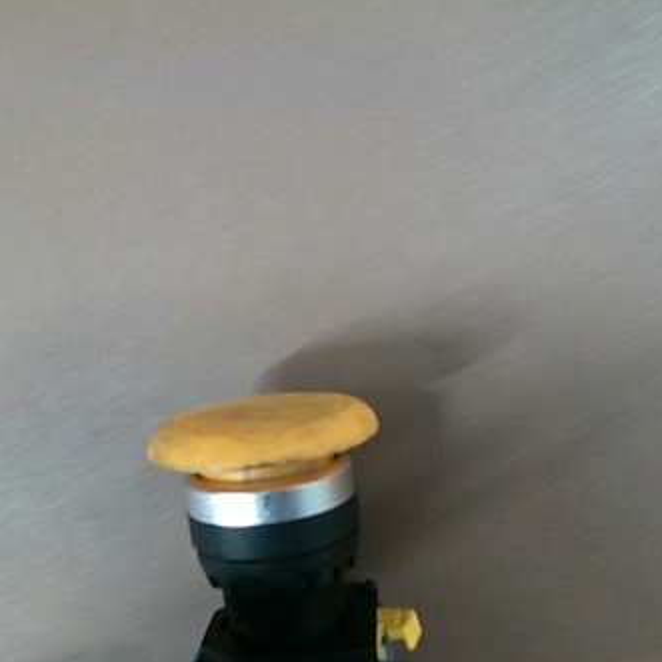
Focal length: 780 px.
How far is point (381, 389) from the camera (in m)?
0.154
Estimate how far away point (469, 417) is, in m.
0.152
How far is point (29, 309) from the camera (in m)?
0.162
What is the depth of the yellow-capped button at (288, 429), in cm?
12.5
